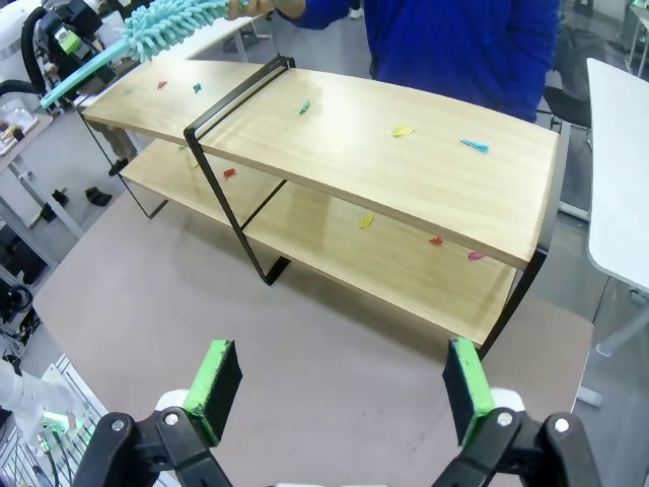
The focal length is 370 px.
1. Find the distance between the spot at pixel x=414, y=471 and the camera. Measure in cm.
Roughly 46.4 cm
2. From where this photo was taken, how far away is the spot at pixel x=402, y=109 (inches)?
Roughly 16.1 in
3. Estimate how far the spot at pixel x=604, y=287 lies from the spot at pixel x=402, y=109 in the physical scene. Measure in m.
Roughly 1.366 m
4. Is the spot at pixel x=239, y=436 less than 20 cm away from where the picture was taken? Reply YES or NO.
NO
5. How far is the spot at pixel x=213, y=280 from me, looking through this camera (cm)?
Roughly 72.5 cm
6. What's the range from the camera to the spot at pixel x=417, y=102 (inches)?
Roughly 16.4 in
